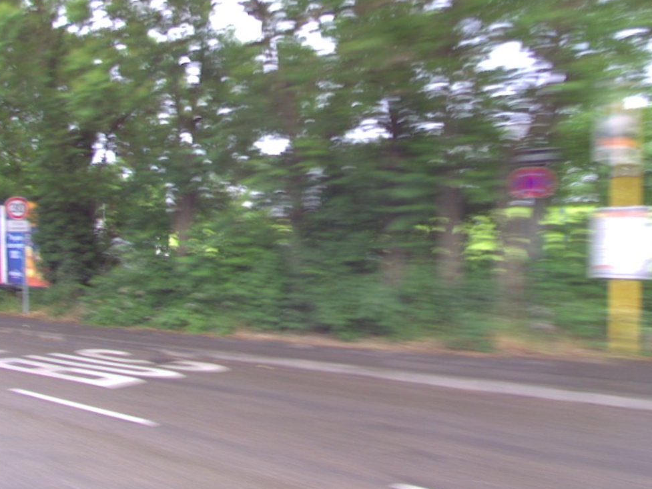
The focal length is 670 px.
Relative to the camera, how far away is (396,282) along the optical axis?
35.2 feet

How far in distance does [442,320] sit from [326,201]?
3.00m

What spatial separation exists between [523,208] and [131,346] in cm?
737

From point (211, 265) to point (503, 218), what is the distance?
18.3ft

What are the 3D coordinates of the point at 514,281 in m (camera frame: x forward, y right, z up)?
(9.51, 2.65, -0.52)

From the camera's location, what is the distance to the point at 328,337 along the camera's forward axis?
435 inches

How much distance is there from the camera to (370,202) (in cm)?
1128

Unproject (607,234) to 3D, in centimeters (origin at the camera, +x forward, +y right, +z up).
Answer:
(862, 357, 12)

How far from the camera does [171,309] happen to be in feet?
46.0

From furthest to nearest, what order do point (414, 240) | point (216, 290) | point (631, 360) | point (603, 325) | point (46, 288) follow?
1. point (46, 288)
2. point (216, 290)
3. point (414, 240)
4. point (603, 325)
5. point (631, 360)

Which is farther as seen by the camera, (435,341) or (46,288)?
(46,288)

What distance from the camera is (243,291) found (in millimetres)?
12007

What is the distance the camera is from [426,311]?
9.86 m

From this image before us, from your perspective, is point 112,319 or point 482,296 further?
point 112,319

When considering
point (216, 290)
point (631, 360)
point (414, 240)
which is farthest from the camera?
point (216, 290)

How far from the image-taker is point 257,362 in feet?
32.9

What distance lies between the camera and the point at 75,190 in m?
15.9

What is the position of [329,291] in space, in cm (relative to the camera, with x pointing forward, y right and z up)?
(1075, 5, -74)

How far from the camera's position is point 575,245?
34.2 feet

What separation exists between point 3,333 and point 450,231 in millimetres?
11358

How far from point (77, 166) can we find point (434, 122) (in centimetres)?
919

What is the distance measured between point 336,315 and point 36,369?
4804 millimetres

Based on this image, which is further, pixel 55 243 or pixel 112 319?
pixel 55 243
